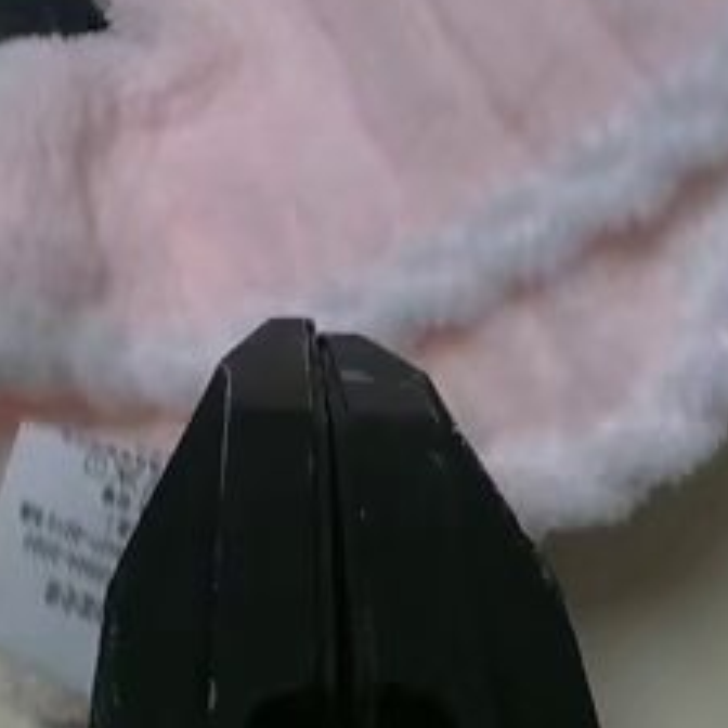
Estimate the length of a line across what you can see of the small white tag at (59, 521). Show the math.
Actual span ≈ 2.3 cm
Endpoints: (13, 661), (89, 436)
Apparent span = sqrt((89 - 13)^2 + (661 - 436)^2) = 237 px
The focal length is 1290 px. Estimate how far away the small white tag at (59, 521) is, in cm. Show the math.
Distance = focal length * actual span / apparent span = 1290 * 2.3 / 237 = 12.5 cm
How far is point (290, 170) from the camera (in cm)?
14.8
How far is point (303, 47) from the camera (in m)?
0.159
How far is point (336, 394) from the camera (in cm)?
10.6
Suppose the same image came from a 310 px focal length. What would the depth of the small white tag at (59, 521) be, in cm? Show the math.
Distance = focal length * actual span / apparent span = 310 * 2.3 / 237 = 3.0 cm
